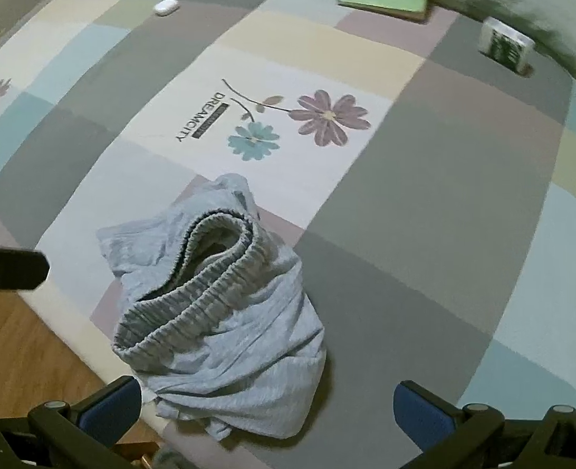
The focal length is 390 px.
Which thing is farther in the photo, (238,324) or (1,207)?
(1,207)

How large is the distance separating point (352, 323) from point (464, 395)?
14.3cm

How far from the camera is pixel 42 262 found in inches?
5.96

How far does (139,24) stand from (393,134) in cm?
61.4

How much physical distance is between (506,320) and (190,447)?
0.371 metres

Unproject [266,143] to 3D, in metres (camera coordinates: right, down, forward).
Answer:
(-0.028, -0.124, 0.526)

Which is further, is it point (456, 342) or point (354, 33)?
point (354, 33)

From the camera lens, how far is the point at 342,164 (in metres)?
0.493

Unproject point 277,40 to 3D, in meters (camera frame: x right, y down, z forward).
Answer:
(-0.016, -0.340, 0.628)

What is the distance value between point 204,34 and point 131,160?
30.6 centimetres

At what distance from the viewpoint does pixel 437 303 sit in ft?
1.299

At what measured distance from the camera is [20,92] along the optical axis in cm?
72.2

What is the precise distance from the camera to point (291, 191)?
484mm

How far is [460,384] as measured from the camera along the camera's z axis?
0.354 metres

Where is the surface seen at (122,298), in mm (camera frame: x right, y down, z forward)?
(-204, 74, 448)

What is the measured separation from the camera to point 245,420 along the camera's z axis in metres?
0.315

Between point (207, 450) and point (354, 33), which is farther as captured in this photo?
point (354, 33)

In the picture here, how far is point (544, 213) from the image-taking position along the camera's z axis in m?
0.425

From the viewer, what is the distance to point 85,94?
25.60 inches

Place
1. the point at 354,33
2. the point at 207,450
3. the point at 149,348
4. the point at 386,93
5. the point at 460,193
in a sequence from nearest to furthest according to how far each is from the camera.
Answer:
the point at 149,348
the point at 207,450
the point at 460,193
the point at 386,93
the point at 354,33

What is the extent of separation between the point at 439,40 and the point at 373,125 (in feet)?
0.825

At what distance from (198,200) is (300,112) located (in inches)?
9.28

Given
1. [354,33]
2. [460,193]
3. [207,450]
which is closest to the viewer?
[207,450]
